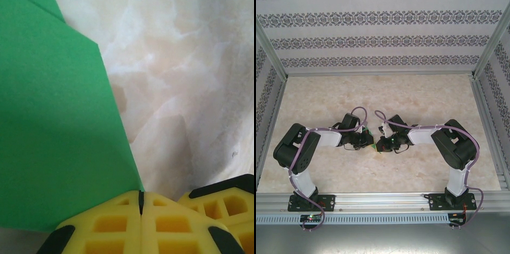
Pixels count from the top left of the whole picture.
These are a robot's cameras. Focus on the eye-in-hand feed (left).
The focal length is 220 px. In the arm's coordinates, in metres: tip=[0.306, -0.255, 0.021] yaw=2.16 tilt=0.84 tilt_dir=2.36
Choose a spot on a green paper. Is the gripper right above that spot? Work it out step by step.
Green paper: pixel (34, 112)
Spot straight below the gripper: (136, 199)
Offset right in the image ≈ -0.038 m
Offset up in the image ≈ 0.048 m
Image right, in the arm's axes = (cos(yaw), sin(yaw)) = (cos(2.16), sin(2.16)) = (-0.556, 0.831)
Image up, in the arm's axes = (-sin(yaw), cos(yaw)) = (-0.831, -0.556)
Move = offset right * image right + offset up * image up = -0.038 * (-0.556, 0.831) + 0.048 * (-0.831, -0.556) = (-0.019, -0.058) m
New position = tip + move = (0.306, -0.255) + (-0.019, -0.058) = (0.287, -0.313) m
Length of the move = sqrt((-0.019)^2 + (-0.058)^2) = 0.061 m
Lined up (within 0.02 m)? 0.061 >= 0.02, so no
